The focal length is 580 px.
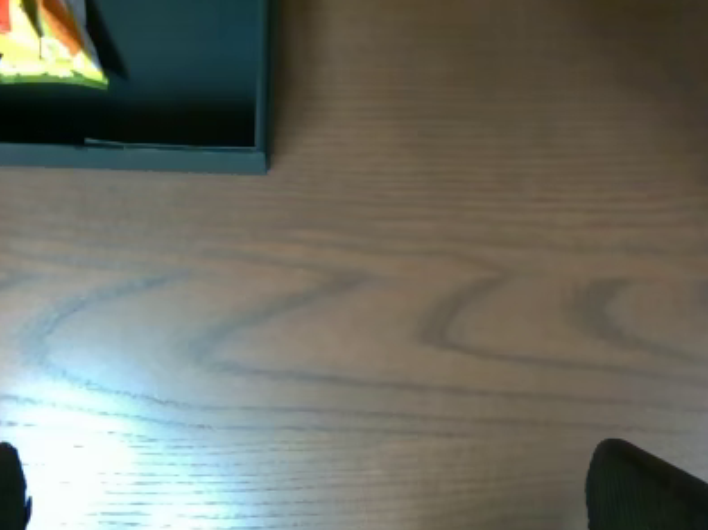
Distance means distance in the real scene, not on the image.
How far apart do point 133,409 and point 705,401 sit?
34.7 centimetres

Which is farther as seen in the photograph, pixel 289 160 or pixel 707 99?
pixel 707 99

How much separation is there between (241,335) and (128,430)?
0.287 feet

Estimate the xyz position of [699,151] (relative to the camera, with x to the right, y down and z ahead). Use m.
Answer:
(0.206, -0.068, 0.368)

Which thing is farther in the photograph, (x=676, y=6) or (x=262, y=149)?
(x=676, y=6)

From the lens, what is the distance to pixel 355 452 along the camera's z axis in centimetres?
34.8

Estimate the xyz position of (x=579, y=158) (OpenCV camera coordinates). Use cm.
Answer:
(13.2, -6.3, 35.9)

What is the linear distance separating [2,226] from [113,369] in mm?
104

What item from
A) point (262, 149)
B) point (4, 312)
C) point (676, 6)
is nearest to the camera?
point (262, 149)

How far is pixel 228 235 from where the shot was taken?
0.33 metres

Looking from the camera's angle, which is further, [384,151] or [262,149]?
[384,151]

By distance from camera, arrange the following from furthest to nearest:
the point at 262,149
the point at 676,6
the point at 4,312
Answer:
the point at 676,6 → the point at 4,312 → the point at 262,149

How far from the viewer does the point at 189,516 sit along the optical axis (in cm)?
33.7

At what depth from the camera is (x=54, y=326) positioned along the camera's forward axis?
1.055 feet

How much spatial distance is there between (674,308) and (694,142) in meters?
0.10

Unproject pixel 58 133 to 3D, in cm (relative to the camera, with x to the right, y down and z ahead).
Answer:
(-16.8, -7.5, 31.5)

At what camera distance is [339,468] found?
0.35m

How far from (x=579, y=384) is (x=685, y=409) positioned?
69 mm

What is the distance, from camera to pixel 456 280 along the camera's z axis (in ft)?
1.15

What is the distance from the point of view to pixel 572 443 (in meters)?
0.36

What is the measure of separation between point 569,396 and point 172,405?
0.24 metres

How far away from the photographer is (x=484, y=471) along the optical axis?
0.36 meters

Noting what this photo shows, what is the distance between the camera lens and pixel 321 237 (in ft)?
1.12
